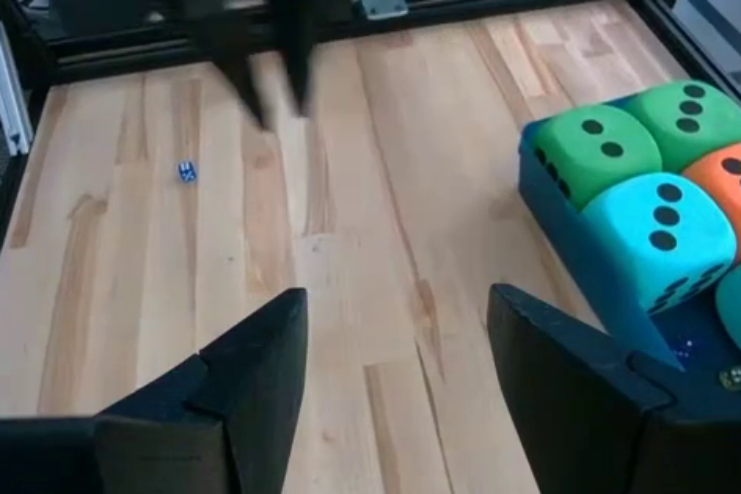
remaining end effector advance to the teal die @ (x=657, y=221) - 24 centimetres
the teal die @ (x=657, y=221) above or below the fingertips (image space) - above
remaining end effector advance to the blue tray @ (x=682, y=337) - 23 centimetres
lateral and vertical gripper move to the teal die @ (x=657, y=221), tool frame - right: 19 centimetres, down: 6 centimetres
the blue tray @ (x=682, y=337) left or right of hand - right
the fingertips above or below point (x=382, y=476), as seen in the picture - above
